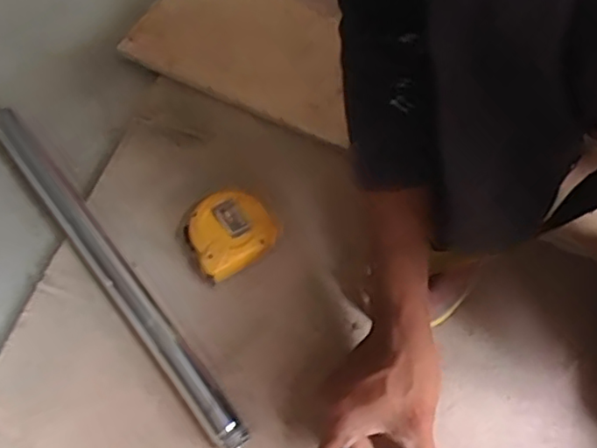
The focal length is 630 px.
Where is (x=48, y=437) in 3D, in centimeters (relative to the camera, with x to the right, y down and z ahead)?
(-18.0, 15.4, 44.5)

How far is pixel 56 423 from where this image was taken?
45.0 cm

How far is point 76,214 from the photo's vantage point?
525 mm

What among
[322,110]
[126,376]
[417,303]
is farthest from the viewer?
[322,110]

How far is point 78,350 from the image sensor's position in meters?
0.478

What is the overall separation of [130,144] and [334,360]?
0.264 meters

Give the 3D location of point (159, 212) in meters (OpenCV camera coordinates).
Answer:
(-0.119, -0.010, 0.537)

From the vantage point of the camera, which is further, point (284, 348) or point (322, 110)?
point (322, 110)

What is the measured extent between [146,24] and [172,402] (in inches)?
14.24

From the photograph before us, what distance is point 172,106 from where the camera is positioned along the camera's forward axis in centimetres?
57.6

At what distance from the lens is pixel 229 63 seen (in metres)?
0.610

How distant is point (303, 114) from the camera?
603 millimetres

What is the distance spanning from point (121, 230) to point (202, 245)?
77 mm

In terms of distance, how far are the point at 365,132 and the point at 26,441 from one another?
0.324 m

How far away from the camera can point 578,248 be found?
56.6 cm

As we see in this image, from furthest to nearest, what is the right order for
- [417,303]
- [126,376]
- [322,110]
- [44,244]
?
[322,110] > [44,244] > [126,376] > [417,303]

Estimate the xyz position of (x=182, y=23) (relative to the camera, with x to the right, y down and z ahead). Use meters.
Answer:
(-0.114, -0.198, 0.620)

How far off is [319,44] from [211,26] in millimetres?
108

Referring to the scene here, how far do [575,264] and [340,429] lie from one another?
0.281m

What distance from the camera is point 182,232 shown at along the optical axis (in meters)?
0.525

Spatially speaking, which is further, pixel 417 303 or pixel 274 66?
pixel 274 66

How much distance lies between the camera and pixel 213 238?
50.1 centimetres
